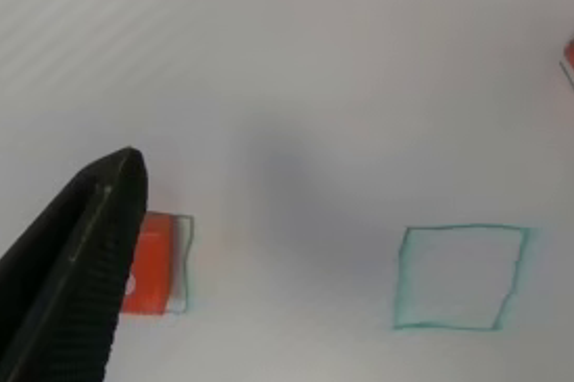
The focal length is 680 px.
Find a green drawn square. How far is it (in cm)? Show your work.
Location: (512, 236)
Opposite edges: (400, 275), (519, 278)
Size in the image = √((519 - 400)² + (278 - 275)²) = 119 px
True size ≈ 4.2 cm
Depth = focal length × true size / size in the image = 680 × 4.2 / 119 = 24.0 cm
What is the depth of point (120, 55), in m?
0.20
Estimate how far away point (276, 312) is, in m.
0.23
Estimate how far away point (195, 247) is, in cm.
22.2
